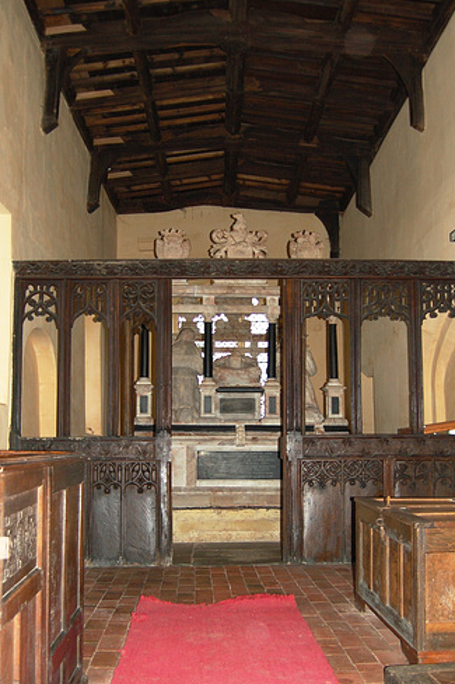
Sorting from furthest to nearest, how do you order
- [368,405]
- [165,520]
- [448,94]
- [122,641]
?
1. [368,405]
2. [448,94]
3. [165,520]
4. [122,641]

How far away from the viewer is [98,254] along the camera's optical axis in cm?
1150

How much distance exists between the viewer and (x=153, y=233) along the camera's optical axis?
13855 millimetres

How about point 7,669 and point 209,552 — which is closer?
point 7,669

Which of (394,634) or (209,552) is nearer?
(394,634)

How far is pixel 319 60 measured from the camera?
8.50 meters

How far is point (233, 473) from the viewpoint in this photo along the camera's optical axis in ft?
26.5

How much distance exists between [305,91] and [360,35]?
5.27ft

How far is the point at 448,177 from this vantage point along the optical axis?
23.9 feet

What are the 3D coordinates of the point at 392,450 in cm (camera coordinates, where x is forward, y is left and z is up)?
(600, -156, -103)

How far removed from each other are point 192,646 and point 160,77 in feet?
25.5

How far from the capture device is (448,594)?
10.4 ft

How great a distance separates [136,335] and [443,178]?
6912 mm

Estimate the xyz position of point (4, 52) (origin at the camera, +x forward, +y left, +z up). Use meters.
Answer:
(6.39, 2.13, 2.76)

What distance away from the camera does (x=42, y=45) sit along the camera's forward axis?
7.69 meters

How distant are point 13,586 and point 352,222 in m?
11.1

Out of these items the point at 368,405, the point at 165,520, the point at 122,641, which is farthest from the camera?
the point at 368,405

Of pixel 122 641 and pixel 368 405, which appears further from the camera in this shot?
pixel 368 405

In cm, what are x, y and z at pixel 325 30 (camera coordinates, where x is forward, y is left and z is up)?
(768, -114, 360)

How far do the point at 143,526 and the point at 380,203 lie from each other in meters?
6.60

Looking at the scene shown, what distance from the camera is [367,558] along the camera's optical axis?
4116 mm

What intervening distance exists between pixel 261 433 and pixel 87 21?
5.32m

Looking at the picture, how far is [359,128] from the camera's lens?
393 inches
